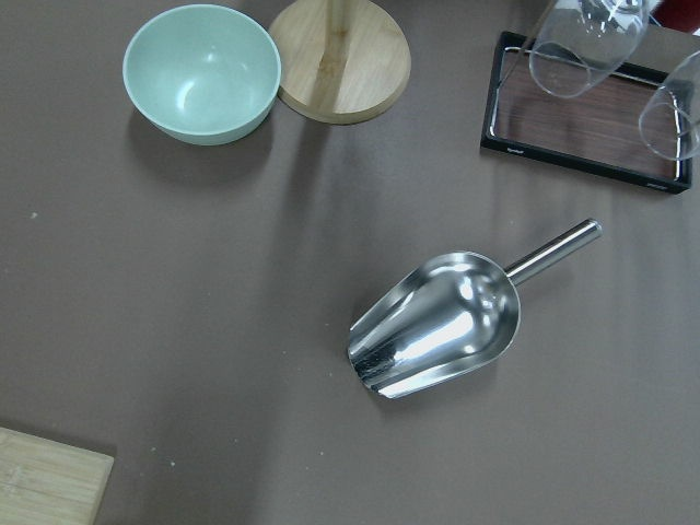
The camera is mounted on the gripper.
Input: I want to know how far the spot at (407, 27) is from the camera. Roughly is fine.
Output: It's roughly 54 centimeters from the lens.
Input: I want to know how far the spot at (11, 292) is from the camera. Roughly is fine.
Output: It's roughly 42 centimeters from the lens.
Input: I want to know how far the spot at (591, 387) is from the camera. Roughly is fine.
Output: It's roughly 45 centimeters from the lens.
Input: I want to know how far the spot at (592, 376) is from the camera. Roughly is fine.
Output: It's roughly 45 centimeters from the lens.
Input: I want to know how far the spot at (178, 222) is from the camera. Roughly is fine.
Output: It's roughly 46 centimeters from the lens.
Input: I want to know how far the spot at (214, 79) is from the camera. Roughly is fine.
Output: It's roughly 49 centimeters from the lens.
